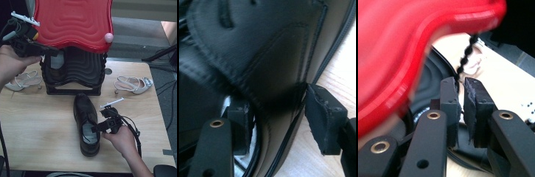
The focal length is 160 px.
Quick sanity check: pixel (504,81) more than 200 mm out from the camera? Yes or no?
Yes.
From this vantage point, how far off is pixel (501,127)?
About 66 mm.
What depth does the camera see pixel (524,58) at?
About 1649 mm.
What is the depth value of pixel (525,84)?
About 568 mm.
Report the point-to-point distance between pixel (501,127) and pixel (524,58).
About 1795 mm.
